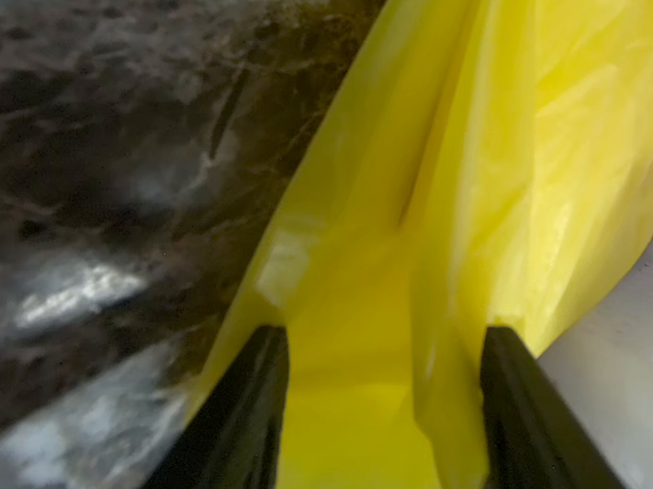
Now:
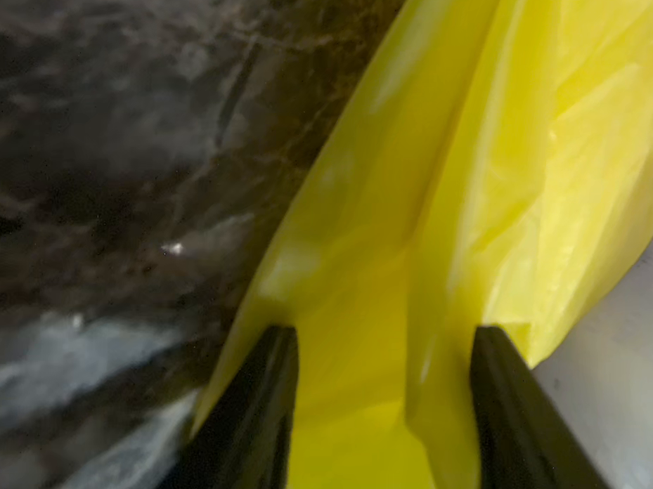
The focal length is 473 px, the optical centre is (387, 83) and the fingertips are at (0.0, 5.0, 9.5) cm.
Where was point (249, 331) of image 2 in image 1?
[242, 325]
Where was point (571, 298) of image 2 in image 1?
[562, 297]
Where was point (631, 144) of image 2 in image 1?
[615, 146]
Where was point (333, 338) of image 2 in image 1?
[324, 328]
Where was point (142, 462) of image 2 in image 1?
[149, 439]
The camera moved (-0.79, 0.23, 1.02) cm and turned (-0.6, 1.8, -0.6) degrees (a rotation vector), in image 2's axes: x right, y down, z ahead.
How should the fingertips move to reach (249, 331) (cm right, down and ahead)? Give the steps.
Match in image 1: (242, 325)
Lens distortion: small
Corrected for the turn = (242, 325) rotated by (0.6, -1.8, 0.6) degrees = (224, 320)
Disparity in x = 224 - 249 = -25 px
Pixels from centre = 224 - 387 = -163 px
Depth = (focal length * move right - pixels from centre * move ahead) / disparity = (473 * (-0.79) - (-163) * 1.02) / (-25) = (-373.67 - (-166.26)) / (-25) = -207.41 / (-25) = 8.3 cm
Right of the camera ~ -2.4 cm
Down from the camera ~ 4.1 cm
From the fingertips = (right, down, depth) - fingertips = (-2.4, 4.1, 8.3) - (0.0, 5.0, 9.5) = (-2.4, -0.9, -1.2) cm
Is that point where the fingertips would close? maybe
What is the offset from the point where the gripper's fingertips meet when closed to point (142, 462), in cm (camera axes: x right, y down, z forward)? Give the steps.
Match in image 1: (149, 439)
Lens distortion: small, but non-square pixels can throw off triangulation
Depth by eye ~ 8.2 cm
Right of the camera ~ -4.3 cm
Down from the camera ~ 6.2 cm
From the fingertips = (right, down, depth) - fingertips = (-4.3, 6.2, 8.2) - (0.0, 5.0, 9.5) = (-4.3, 1.2, -1.3) cm
Is that point where the fingertips would close? maybe
